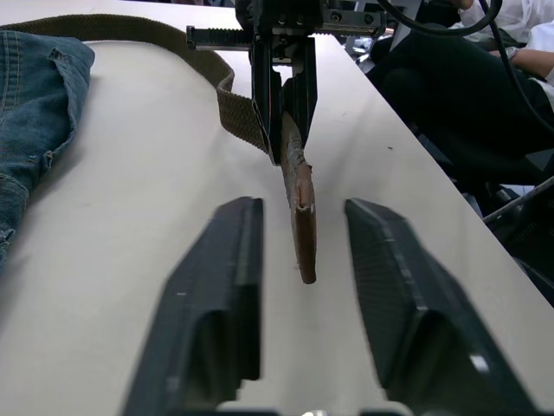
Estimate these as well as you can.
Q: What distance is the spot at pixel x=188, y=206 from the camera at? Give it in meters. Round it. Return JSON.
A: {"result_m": 0.22}
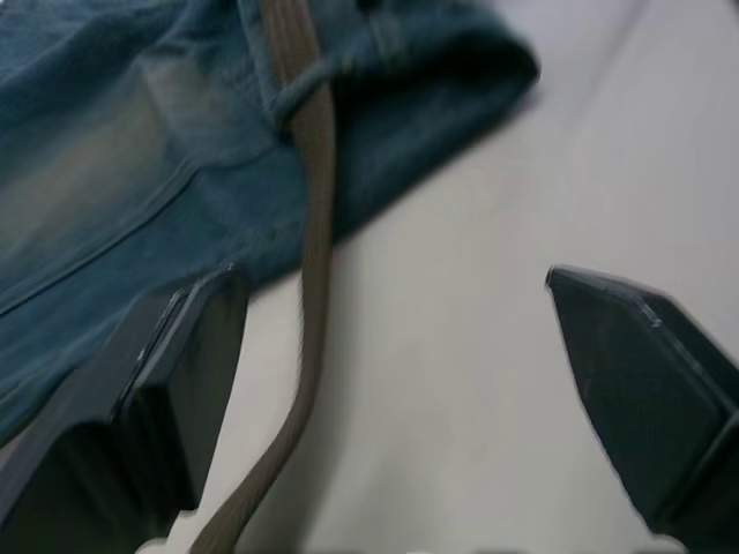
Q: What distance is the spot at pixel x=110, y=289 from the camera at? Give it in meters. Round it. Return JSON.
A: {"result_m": 0.22}
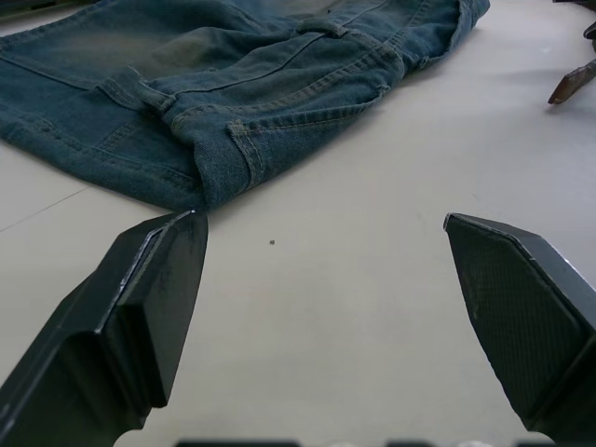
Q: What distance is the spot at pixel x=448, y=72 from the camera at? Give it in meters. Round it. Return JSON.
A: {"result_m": 0.34}
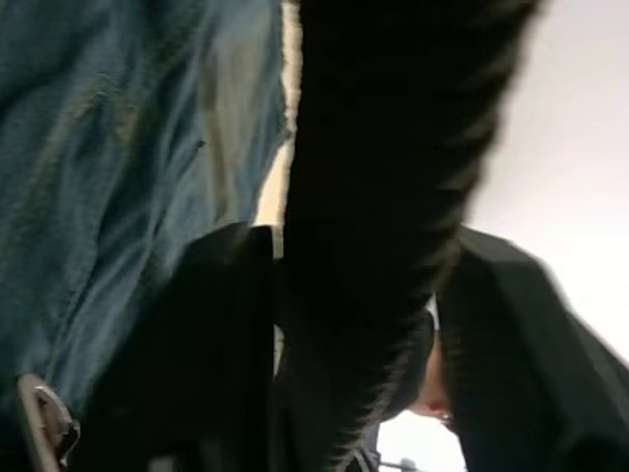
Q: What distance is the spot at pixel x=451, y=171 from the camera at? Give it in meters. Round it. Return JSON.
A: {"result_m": 0.06}
